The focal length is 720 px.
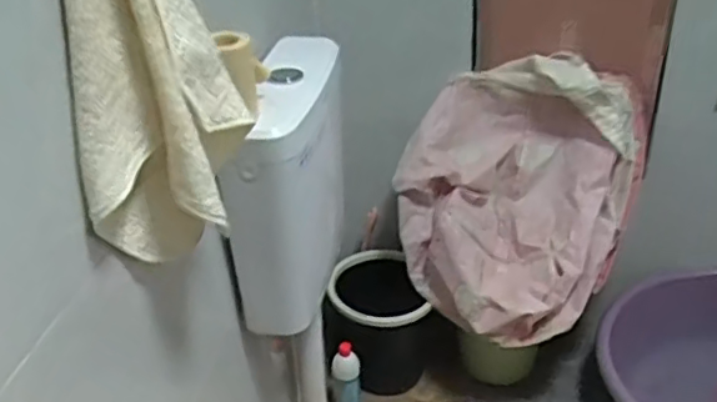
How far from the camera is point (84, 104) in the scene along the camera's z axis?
0.65 m

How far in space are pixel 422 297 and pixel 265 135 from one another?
2.568 ft

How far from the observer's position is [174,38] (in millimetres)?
703

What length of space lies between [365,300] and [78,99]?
1033 millimetres

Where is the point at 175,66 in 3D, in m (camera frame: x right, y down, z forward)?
(-0.177, -0.130, 0.699)

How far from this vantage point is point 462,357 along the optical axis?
164.0 cm

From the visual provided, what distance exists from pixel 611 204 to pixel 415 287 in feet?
1.50

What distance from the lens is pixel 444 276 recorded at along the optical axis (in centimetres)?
151.2

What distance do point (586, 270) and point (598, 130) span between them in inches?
11.56

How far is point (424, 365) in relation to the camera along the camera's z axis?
5.391ft

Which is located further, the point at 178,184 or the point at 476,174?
the point at 476,174

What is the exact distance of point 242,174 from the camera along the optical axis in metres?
0.97

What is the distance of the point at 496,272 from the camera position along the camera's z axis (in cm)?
149.8

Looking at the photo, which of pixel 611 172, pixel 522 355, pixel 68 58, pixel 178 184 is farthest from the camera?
pixel 522 355

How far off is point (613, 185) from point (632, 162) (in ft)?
0.20

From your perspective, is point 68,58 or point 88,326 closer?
point 68,58

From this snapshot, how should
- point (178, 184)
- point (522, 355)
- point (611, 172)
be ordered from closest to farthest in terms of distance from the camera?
point (178, 184)
point (611, 172)
point (522, 355)

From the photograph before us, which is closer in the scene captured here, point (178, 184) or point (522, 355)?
point (178, 184)

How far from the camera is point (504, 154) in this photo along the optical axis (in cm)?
161.3

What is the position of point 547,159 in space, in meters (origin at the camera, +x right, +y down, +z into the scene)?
(0.405, -0.090, 1.548)

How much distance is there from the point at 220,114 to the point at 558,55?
3.021 feet

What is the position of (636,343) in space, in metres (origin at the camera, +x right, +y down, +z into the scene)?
(0.619, 0.318, 1.610)

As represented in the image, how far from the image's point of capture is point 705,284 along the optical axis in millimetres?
1636
